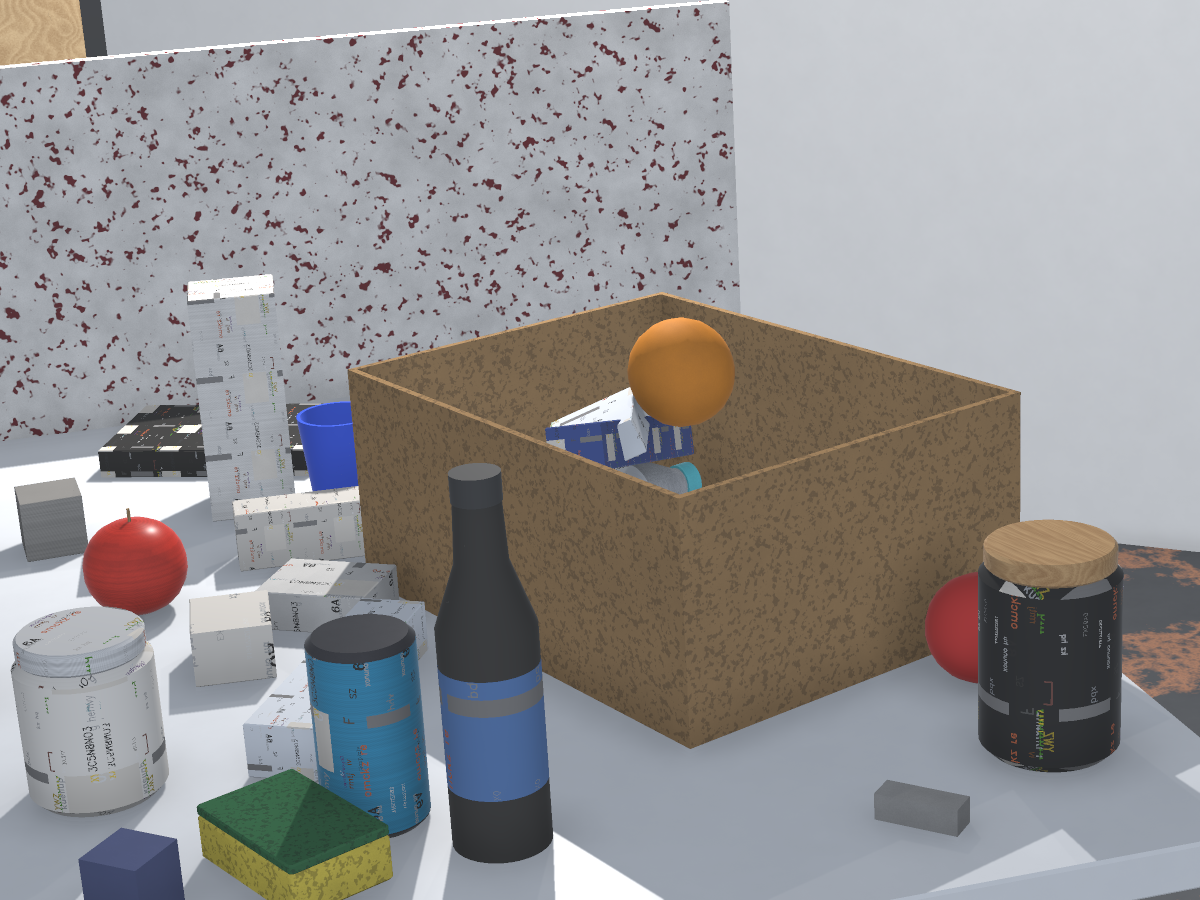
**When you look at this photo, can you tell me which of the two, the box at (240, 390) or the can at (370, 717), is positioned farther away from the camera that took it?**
the box

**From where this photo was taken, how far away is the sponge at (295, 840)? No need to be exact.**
128 centimetres

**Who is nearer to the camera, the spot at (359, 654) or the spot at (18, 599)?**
the spot at (359, 654)

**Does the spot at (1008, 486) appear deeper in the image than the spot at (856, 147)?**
no

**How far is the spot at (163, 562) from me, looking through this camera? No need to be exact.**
168 centimetres

